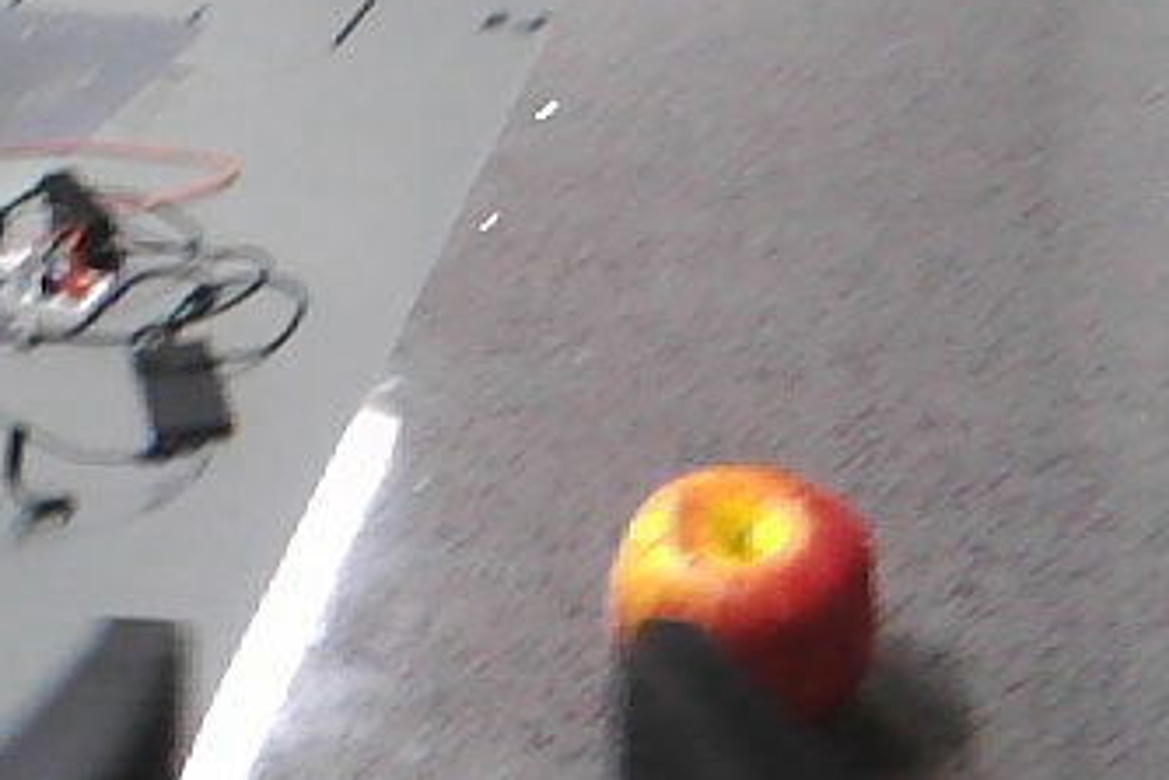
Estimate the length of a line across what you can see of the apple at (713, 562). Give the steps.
Real size ≈ 6.9 cm
Edge pixels: (627, 526), (873, 628)
Size in pixels = √((873 - 627)² + (628 - 526)²) = 266 px
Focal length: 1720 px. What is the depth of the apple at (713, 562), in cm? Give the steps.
Depth = focal length × real size / size in pixels = 1720 × 6.9 / 266 = 44.6 cm
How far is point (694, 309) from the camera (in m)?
0.683
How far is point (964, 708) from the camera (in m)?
0.486
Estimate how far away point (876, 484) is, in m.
0.576
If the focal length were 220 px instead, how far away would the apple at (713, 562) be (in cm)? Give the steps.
Depth = focal length × real size / size in pixels = 220 × 6.9 / 266 = 5.7 cm
